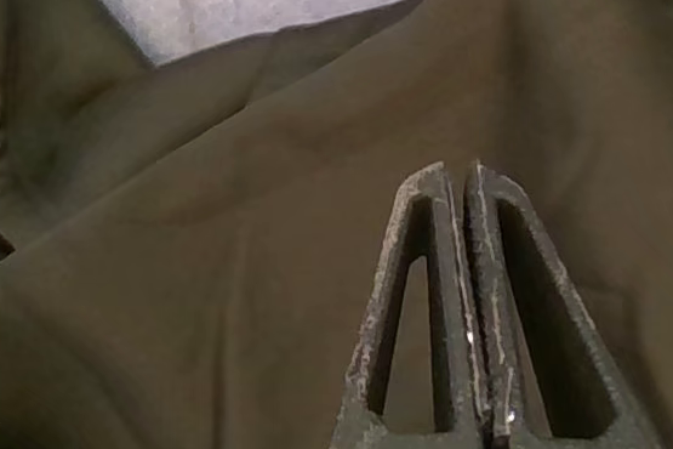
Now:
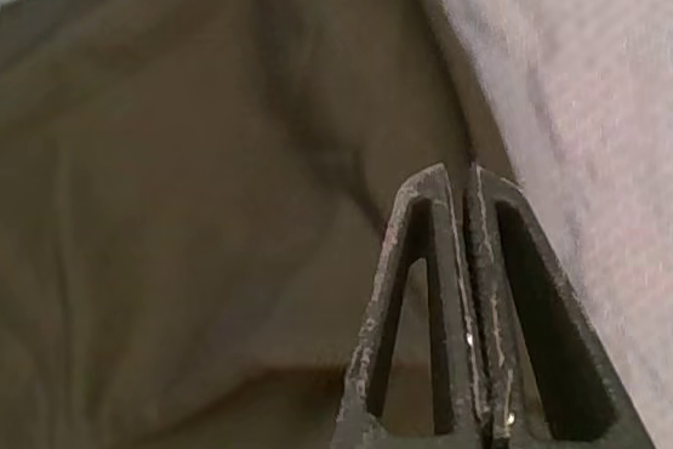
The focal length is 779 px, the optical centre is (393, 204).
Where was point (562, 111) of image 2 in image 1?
out of view
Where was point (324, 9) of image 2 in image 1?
[607, 110]
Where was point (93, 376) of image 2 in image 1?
out of view
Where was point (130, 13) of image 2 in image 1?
[348, 88]
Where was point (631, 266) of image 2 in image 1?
out of view
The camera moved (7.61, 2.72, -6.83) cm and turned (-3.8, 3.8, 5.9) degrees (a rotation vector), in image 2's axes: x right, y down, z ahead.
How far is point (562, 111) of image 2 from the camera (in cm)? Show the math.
Match in image 1: out of view, so can't triangulate
Depth by eye ≈ 35.2 cm
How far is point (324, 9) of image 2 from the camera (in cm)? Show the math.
Match in image 1: (607, 110)
Lens distortion: small
With the camera's turn undone = (607, 110) rotated by (3.8, -3.8, -5.9) degrees = (541, 40)
Shift in x = 541 - 324 = 217 px
Pixels from centre = 541 - 393 = 148 px
Depth = (focal length * move right - pixels from centre * move ahead) / shift = (779 * 7.61 - 148 * (-6.83)) / 217 = (5928.19 - (-1010.84)) / 217 = 6939.03 / 217 = 32.0 cm
